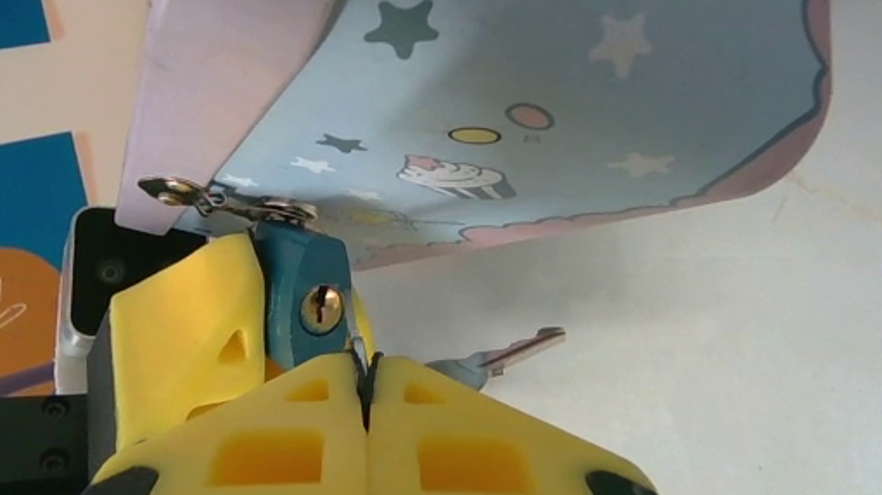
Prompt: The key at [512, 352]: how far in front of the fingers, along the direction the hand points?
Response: about 121mm

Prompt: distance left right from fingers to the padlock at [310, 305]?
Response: left: 10mm

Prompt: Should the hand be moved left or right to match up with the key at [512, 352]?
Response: right

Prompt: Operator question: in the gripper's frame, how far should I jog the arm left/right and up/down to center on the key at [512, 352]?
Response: right: 53mm / down: 105mm

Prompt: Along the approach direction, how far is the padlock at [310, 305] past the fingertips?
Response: about 23mm

